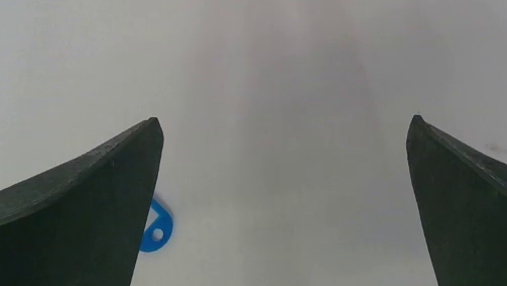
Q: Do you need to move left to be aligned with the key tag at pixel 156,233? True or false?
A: True.
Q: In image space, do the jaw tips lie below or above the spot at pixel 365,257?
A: Above.
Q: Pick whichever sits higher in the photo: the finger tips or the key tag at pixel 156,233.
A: The finger tips.
